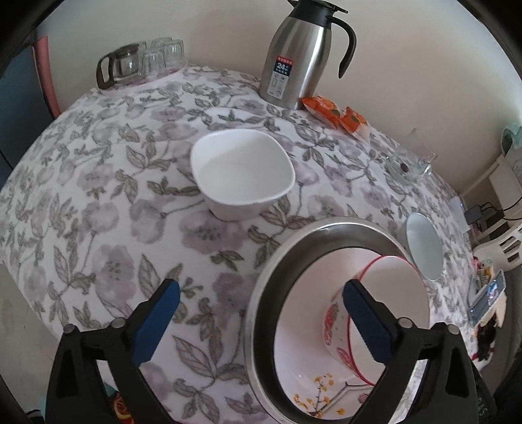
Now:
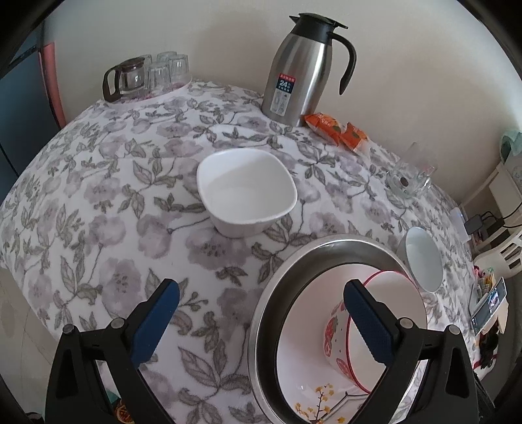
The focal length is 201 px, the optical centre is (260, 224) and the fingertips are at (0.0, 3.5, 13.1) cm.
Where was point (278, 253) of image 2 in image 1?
[275, 236]
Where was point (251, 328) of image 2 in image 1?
[246, 317]
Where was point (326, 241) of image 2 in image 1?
[324, 224]
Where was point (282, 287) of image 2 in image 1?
[279, 273]
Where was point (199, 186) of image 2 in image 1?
[193, 168]
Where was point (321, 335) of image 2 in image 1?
[320, 323]
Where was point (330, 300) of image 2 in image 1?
[329, 285]
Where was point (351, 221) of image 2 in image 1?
[351, 205]
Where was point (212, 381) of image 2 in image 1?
[208, 371]
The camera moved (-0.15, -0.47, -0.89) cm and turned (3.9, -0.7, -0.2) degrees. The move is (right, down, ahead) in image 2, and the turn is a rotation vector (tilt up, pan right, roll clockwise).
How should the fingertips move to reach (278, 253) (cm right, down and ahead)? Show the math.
In image 1: (275, 236)
Lens distortion: small
With the camera's turn undone = (275, 236) rotated by (-3.9, 0.7, 0.2) degrees = (278, 250)
Parallax in y = 250 - 253 = -3 px, too small to triangulate
Estimated depth ≈ 25.2 cm
Right of the camera = (x - centre x) * depth / focal length = (278 - 260) * 25.2 / 201 = 2.3 cm
Down from the camera = (y - centre y) * depth / focal length = (253 - 224) * 25.2 / 201 = 3.6 cm
From the fingertips = (right, down, depth) - fingertips = (2.3, 3.6, 25.2) - (0.0, 3.5, 13.1) = (2.3, 0.1, 12.1) cm
Between the fingers? no
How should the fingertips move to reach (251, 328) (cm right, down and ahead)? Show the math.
In image 1: (246, 317)
Lens distortion: too large to triangulate
Estimated depth ≈ 14.3 cm
Right of the camera ≈ -0.7 cm
Down from the camera ≈ 8.2 cm
From the fingertips = (right, down, depth) - fingertips = (-0.7, 8.2, 14.3) - (0.0, 3.5, 13.1) = (-0.7, 4.7, 1.2) cm
Between the fingers? no
